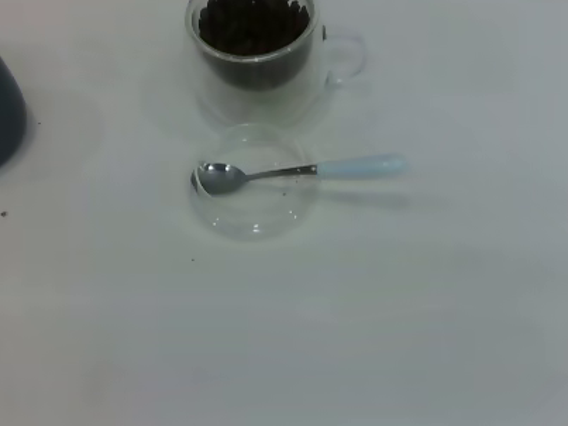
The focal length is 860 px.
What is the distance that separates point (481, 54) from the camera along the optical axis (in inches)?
25.09

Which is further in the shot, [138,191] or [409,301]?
[138,191]

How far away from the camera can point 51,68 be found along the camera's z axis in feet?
2.152

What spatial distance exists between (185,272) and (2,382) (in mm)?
124

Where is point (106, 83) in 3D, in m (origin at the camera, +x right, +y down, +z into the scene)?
(-0.129, -0.094, 0.643)

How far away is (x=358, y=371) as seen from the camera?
19.63 inches

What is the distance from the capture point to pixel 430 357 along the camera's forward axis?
501 millimetres

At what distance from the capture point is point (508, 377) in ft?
1.608

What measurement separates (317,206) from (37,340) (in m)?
0.194

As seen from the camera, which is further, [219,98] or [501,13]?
[501,13]

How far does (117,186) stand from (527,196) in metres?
0.274

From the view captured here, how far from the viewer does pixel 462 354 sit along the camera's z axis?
0.500 m

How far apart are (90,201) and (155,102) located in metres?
0.093

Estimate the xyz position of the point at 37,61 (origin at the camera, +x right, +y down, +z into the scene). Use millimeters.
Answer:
(-183, -112, 661)

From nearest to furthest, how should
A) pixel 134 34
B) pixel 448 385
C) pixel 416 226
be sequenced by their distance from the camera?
1. pixel 448 385
2. pixel 416 226
3. pixel 134 34

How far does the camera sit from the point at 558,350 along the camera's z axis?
0.497 m

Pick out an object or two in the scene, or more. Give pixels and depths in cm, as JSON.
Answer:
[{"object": "spoon", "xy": [312, 172], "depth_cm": 58.4}]

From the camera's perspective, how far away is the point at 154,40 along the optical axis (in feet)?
2.186
